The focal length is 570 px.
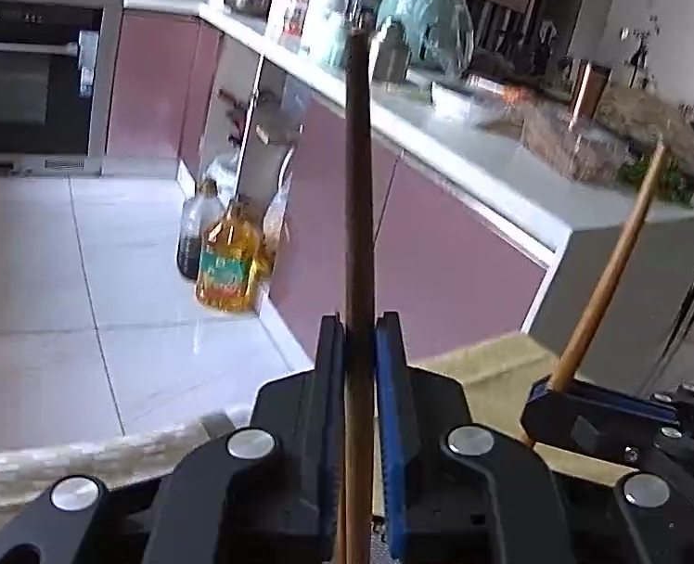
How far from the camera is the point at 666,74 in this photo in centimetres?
449.5

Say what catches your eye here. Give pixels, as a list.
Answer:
- dark brown wooden chopstick [357,188]

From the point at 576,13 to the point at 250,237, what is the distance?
3538mm

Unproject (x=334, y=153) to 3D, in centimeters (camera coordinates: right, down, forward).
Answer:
(-2.9, -29.7, 130.4)

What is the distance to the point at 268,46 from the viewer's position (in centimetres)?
153.4

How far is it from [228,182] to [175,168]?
2.216 ft

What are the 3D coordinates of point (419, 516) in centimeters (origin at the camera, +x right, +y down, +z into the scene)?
(1.0, 3.3, 7.5)

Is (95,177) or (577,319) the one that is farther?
(95,177)

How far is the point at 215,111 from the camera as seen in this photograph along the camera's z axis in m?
2.056

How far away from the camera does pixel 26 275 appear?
162.6 cm

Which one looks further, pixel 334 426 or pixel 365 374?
pixel 365 374

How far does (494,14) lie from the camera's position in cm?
342.0

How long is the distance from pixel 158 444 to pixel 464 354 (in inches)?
12.85

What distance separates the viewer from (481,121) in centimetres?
112.7

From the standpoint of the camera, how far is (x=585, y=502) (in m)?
0.078

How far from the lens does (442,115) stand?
3.794 ft

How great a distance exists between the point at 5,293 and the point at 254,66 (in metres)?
1.089

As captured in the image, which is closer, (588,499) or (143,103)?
(588,499)
